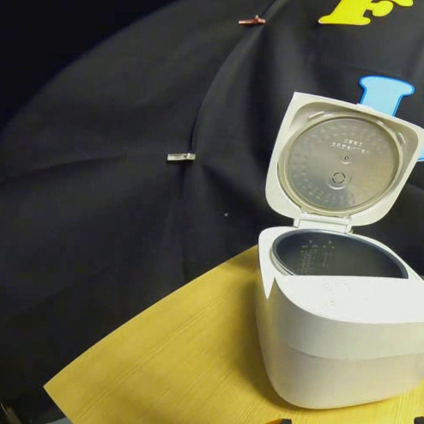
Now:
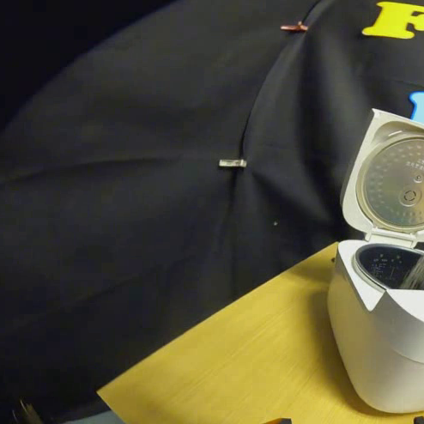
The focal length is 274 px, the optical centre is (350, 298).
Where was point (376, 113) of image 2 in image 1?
[295, 95]
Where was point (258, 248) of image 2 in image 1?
[208, 241]
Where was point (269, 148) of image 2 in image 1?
[218, 141]
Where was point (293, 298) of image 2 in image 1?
[227, 289]
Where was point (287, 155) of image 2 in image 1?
[234, 146]
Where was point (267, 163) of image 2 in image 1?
[216, 155]
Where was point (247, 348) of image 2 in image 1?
[174, 342]
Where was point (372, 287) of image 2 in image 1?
[282, 274]
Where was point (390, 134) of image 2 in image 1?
[312, 115]
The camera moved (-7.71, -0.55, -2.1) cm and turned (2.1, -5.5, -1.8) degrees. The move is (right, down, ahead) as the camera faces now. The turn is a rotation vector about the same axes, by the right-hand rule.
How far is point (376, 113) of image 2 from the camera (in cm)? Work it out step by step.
Same point in image 1: (295, 95)
Lens distortion: too large to triangulate
Depth by eye ≈ 31.9 cm
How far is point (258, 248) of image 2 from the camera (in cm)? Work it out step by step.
Same point in image 1: (208, 241)
Lens distortion: too large to triangulate
Depth by eye ≈ 90.2 cm
